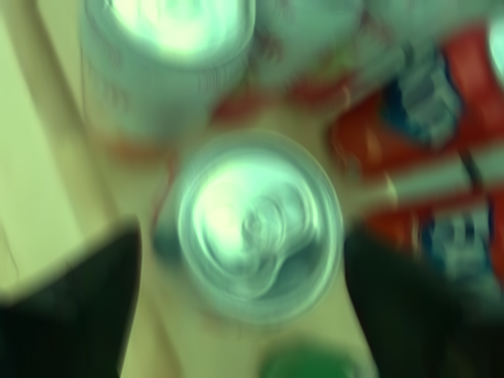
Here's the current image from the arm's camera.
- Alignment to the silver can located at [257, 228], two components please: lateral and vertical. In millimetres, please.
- right: 4 millimeters, up: 5 millimeters
